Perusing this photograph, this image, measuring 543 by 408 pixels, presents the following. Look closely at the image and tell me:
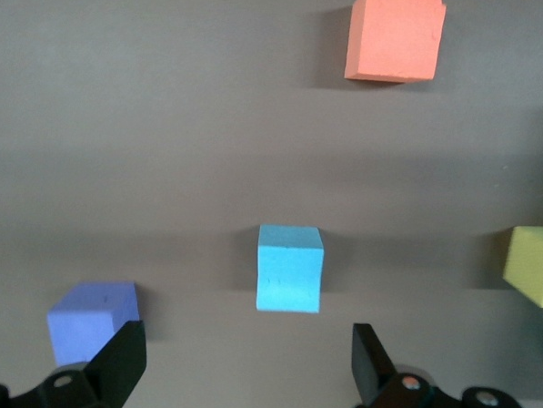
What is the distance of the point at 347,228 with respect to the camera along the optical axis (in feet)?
1.184

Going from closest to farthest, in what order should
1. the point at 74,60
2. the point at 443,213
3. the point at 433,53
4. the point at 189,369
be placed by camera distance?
1. the point at 433,53
2. the point at 74,60
3. the point at 443,213
4. the point at 189,369

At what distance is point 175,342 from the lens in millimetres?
403

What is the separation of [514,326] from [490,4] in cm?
33.3

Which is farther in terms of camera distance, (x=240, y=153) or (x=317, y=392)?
(x=317, y=392)

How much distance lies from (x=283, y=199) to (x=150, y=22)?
202 mm

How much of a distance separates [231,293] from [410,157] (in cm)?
23.3

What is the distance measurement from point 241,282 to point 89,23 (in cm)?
28.7

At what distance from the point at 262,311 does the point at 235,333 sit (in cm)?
4.2

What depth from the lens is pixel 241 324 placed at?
0.394 m

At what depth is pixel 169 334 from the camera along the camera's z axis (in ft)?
1.311

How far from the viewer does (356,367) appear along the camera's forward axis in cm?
13.9

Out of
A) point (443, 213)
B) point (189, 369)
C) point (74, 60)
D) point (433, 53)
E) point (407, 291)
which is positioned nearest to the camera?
point (433, 53)

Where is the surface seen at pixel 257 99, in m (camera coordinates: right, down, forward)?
(-0.013, -0.097, 0.328)

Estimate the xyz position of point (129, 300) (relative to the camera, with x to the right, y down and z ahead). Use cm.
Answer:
(-14.8, 10.1, 36.8)

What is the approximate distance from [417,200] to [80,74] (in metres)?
0.345

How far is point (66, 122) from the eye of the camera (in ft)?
1.106

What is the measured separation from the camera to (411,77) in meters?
0.273

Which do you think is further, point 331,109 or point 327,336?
point 327,336

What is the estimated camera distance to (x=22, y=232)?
36.9 cm

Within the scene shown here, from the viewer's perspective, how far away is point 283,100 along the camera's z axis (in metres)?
0.328

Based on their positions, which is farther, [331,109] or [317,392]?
[317,392]

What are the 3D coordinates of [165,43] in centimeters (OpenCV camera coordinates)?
(-9.6, -14.5, 31.6)
